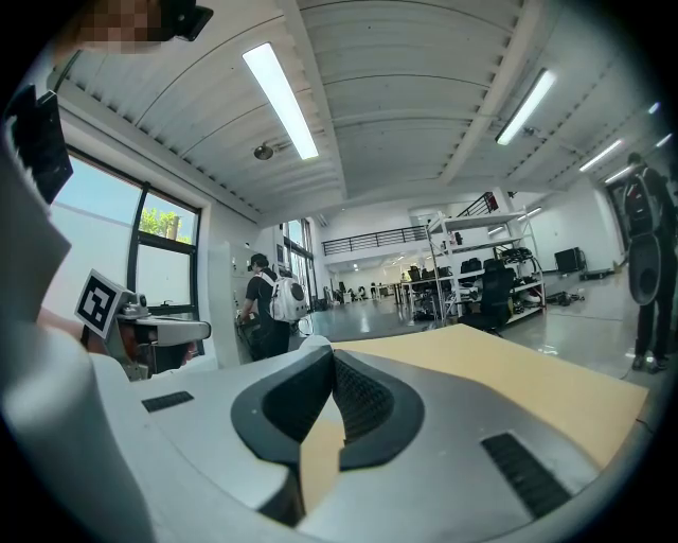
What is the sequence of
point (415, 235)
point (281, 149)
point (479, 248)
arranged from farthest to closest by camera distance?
point (415, 235) > point (479, 248) > point (281, 149)

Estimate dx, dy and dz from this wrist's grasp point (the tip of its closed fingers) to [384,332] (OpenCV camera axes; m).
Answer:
(0.788, 0.961, 2.378)

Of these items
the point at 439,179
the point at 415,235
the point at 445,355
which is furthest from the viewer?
the point at 415,235

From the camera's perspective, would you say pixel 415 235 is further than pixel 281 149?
Yes

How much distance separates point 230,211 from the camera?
2293 millimetres

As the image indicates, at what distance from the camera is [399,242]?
4.611m

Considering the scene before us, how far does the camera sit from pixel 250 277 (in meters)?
2.051

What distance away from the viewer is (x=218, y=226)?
6.665 feet

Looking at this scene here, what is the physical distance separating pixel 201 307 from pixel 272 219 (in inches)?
79.25

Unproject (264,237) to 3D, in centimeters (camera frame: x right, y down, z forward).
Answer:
(-155.4, -72.9, 324.3)

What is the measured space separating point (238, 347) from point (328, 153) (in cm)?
263.3

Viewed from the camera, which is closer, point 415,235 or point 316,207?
point 316,207

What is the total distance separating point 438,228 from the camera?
226.6 cm

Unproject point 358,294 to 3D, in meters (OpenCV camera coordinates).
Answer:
(0.681, 0.724, 4.881)

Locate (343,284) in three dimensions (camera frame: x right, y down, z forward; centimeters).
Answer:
(22.4, 43.1, 493.7)

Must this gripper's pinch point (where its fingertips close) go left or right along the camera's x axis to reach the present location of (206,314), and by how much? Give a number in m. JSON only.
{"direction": "left", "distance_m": 1.683}

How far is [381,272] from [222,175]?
4.468 m

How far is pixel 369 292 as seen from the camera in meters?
4.849

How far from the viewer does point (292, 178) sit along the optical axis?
7.226 ft

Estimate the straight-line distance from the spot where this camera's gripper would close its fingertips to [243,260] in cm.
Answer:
221.9

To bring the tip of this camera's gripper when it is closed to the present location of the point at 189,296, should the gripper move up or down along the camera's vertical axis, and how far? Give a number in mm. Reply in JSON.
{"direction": "down", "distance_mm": 288}

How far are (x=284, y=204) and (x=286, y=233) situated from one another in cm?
139.2

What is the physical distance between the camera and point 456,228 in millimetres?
2292

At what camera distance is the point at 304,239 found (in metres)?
4.662

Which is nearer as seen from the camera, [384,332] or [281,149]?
[281,149]

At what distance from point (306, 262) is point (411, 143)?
370.6 centimetres

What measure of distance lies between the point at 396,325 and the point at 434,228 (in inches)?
69.74
